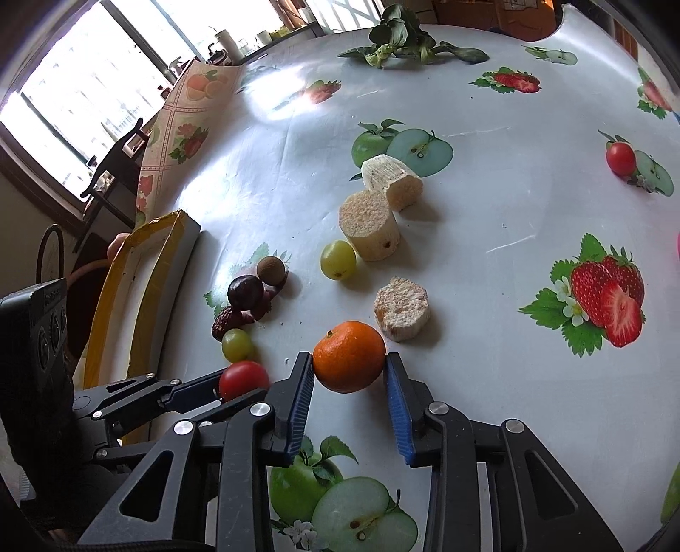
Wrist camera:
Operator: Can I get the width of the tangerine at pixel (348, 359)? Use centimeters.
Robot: 3.4
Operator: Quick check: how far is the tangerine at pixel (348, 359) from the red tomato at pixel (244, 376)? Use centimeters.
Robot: 7.6
